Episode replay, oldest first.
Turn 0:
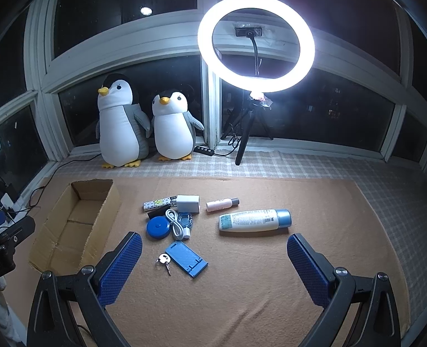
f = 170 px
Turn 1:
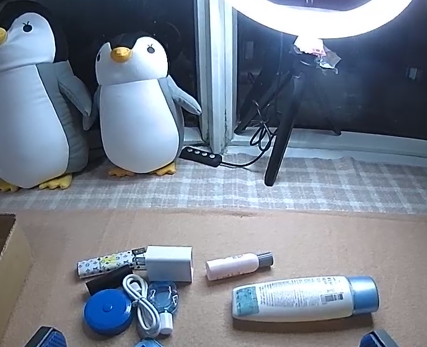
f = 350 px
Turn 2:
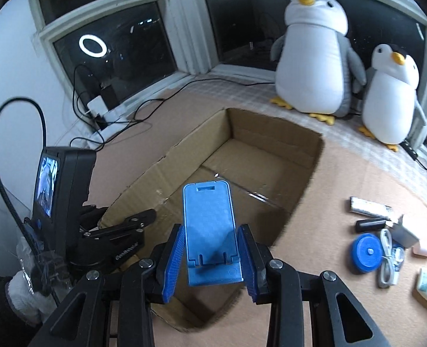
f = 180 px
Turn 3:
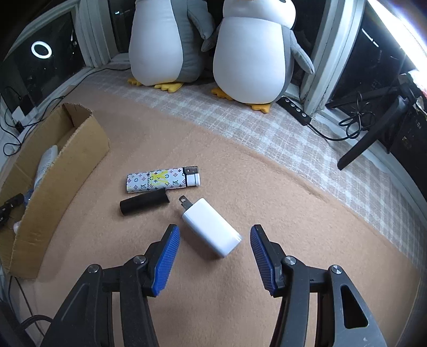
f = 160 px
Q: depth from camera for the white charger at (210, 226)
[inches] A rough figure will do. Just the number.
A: 5
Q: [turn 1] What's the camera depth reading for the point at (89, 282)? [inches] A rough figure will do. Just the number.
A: 13
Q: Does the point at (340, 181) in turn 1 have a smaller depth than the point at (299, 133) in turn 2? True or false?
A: False
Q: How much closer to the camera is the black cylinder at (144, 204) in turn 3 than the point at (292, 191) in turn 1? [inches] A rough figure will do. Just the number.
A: 13
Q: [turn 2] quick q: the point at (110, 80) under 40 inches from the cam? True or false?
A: True
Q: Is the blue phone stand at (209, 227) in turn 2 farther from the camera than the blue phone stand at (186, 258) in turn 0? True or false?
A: False
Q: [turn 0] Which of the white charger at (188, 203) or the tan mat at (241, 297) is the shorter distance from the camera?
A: tan mat
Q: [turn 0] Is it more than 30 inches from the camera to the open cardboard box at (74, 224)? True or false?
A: False
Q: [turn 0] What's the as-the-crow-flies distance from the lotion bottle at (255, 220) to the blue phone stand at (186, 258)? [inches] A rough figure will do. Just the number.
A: 6
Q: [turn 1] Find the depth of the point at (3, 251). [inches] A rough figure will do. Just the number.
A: 12
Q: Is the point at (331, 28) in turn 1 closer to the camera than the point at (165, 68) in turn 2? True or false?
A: True
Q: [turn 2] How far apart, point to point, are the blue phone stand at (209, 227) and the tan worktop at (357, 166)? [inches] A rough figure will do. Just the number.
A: 11
